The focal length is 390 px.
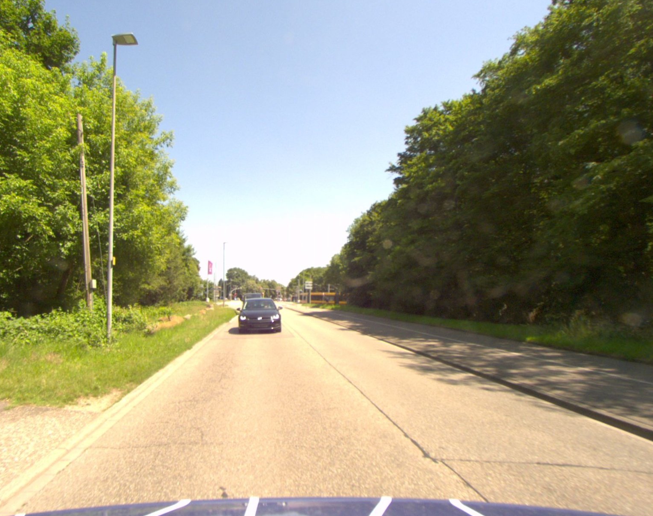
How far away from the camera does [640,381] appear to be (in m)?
9.26

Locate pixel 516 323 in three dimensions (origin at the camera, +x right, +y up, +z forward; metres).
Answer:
(10.56, -3.95, 24.83)

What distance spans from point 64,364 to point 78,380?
1.10 metres

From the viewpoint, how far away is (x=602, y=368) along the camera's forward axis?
10.8m

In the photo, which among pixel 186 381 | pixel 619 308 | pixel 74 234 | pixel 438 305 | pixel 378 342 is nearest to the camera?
pixel 186 381

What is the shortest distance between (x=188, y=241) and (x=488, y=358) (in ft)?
143

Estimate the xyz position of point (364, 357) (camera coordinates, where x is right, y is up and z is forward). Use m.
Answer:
(0.97, -2.88, 11.32)

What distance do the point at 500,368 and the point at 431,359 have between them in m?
1.74

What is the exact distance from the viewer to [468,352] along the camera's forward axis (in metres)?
13.1

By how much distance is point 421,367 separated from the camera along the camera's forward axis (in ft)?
34.1

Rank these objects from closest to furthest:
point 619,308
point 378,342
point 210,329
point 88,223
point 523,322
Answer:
point 88,223, point 378,342, point 210,329, point 619,308, point 523,322

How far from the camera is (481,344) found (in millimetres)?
15230

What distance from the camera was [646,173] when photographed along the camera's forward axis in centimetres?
1405

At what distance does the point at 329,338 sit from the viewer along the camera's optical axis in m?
16.1

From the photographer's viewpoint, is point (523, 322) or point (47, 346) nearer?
point (47, 346)

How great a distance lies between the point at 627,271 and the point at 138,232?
2201cm

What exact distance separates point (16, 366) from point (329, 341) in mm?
10706

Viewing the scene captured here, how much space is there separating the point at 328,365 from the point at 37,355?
21.0 feet

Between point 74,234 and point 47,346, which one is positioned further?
point 74,234

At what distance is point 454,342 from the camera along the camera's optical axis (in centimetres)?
1583

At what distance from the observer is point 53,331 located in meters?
8.27

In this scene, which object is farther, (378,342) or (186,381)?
(378,342)

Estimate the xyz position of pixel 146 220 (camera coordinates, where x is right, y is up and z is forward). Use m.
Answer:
(-6.31, 1.30, 12.79)
